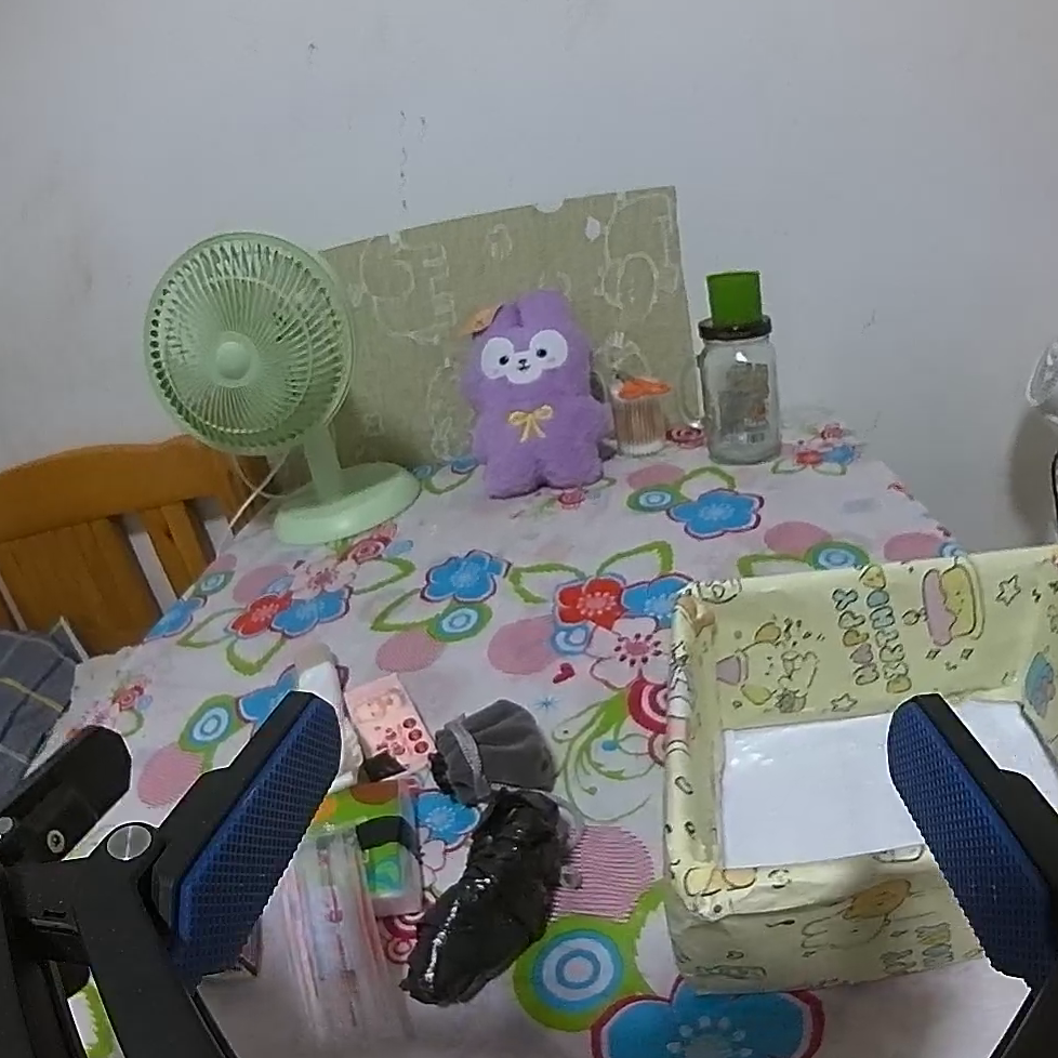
Q1. For my lab report, what is the width of the purple plush?
A1. approximately 12.6cm

Q2. Where along the depth axis is the purple plush, counting from the camera?
A2. approximately 64.8cm

